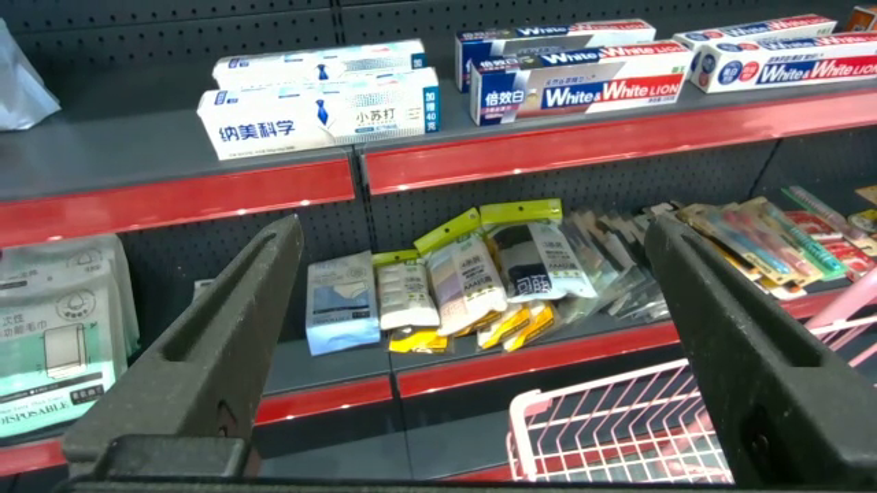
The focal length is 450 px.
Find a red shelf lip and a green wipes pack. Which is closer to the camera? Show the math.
Red shelf lip: at (473, 159), depth ≈ 44.3 cm
Green wipes pack: at (62, 337), depth ≈ 69.5 cm
Comparison: 44.3 < 69.5
Closer: red shelf lip
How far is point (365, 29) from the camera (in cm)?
63.1
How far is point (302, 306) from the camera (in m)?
0.818
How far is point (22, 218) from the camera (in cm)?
40.8
